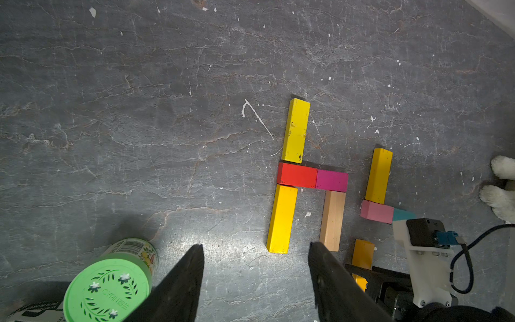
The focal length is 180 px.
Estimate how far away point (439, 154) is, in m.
0.386
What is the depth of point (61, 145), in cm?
19.9
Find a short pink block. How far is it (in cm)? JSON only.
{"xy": [374, 211], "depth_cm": 31.2}
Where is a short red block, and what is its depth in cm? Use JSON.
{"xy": [297, 176], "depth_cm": 26.8}
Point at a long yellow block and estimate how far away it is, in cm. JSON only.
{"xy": [281, 222], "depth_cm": 26.1}
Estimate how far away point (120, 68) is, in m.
0.216
